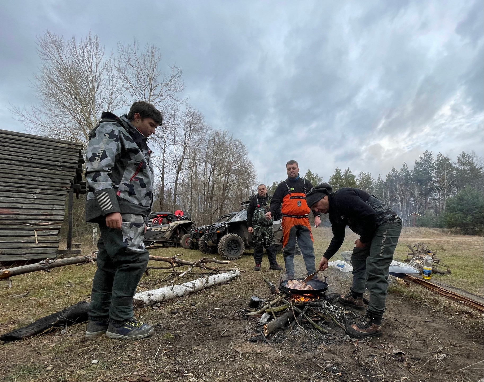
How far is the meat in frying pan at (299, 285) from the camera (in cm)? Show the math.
Edge pixels: (285, 285), (314, 289)
True size: about 37.9 cm
Size in the image = sqrt((314 - 285)^2 + (289 - 285)^2) = 29 px
Focal length: about 230 px
Depth = focal length * true size / size in the image = 230 * 37.9 / 29 = 300.6 cm
